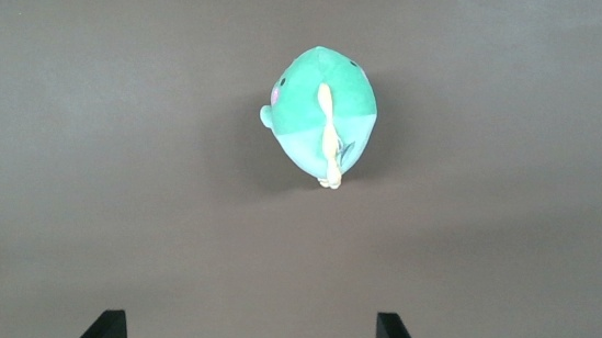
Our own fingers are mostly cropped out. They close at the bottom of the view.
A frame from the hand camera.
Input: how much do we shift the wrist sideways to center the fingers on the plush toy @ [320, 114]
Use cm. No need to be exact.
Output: 5 cm right
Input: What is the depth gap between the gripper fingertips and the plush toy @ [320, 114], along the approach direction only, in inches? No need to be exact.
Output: 9 in
